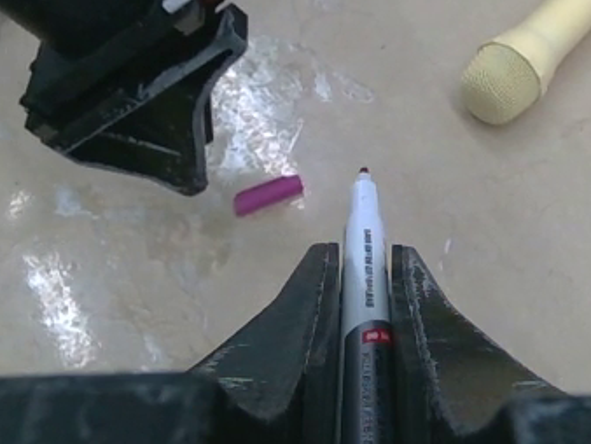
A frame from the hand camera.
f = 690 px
nearer item, the marker at pixel <361, 214> vs pixel <562, 2> - The marker at pixel <361, 214>.
pixel <158, 158> depth - 33.3 cm.
pixel <180, 112> observed depth - 30.0 cm.
